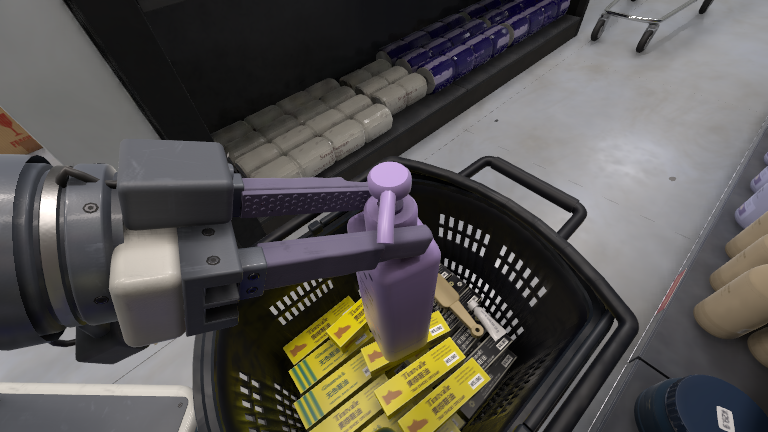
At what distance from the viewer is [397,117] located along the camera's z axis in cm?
120.5

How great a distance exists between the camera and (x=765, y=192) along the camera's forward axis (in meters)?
0.71

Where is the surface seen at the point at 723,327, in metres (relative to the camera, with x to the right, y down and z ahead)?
(0.614, 0.202, 0.592)

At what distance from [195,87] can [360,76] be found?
56.7 centimetres

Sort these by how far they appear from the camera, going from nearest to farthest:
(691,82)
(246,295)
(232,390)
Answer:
(246,295), (232,390), (691,82)

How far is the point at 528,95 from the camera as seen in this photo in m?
1.43

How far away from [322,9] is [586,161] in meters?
1.11

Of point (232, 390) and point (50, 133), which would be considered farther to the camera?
point (50, 133)

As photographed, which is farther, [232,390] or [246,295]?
[232,390]

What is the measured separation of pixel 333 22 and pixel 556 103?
38.23 inches

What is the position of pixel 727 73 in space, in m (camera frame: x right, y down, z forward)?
(1.513, -0.628, 1.441)

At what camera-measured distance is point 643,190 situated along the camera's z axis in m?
1.03

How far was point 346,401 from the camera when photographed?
544 millimetres

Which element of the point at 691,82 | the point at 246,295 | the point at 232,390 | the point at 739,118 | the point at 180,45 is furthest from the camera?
the point at 691,82

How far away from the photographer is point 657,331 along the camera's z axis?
63.1 centimetres

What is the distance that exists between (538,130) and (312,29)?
3.108 feet

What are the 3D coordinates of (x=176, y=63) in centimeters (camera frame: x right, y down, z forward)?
(-63.4, -46.6, 100.0)

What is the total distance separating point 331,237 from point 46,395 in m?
0.71

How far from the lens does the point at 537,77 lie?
1520mm

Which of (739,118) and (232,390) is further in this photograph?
(739,118)

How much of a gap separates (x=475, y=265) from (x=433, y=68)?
2.781 feet

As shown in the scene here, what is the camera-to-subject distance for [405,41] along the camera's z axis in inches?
54.50

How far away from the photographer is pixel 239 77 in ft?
3.77
